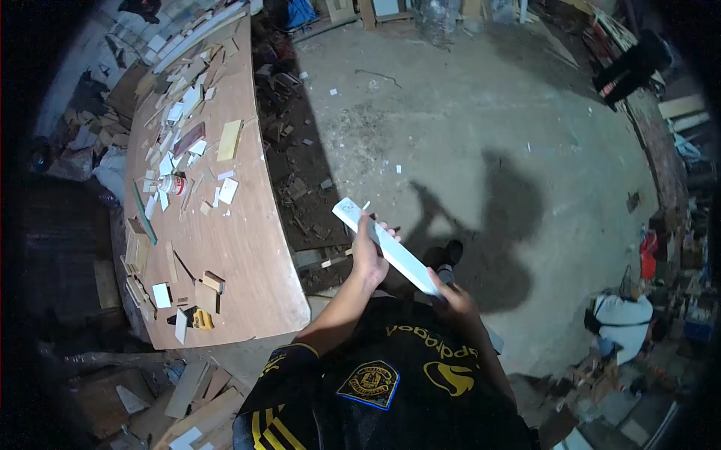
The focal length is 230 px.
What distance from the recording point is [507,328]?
1374mm

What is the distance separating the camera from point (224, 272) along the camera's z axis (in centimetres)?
72.1

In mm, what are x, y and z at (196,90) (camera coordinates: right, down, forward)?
(-891, -716, 734)

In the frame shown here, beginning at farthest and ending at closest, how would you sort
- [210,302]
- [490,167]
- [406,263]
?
[490,167] > [210,302] > [406,263]

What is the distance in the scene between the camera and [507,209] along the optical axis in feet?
4.62

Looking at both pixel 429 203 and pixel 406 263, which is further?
pixel 429 203

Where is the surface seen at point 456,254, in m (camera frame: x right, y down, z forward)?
(0.525, 0.137, 1.381)

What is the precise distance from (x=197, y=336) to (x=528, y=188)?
2195 millimetres

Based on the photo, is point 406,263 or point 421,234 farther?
point 421,234

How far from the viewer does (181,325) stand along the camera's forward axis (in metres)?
0.72

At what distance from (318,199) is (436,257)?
840 millimetres

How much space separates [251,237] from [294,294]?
24.6cm

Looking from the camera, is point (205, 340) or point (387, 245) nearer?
point (387, 245)

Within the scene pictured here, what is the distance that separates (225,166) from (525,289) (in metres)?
1.92

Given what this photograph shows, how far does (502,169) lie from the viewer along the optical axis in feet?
4.67

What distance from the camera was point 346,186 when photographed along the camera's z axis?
1.47m

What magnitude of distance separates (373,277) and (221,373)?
192.3 cm

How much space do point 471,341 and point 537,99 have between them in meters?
2.04

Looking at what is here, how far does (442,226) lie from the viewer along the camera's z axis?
4.615 ft

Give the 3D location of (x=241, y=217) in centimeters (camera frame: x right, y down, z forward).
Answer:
(-46.3, -5.2, 72.0)

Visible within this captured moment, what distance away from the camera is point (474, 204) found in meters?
1.41

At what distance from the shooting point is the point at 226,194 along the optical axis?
28.76 inches

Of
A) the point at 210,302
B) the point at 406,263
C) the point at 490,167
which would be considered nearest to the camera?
the point at 406,263
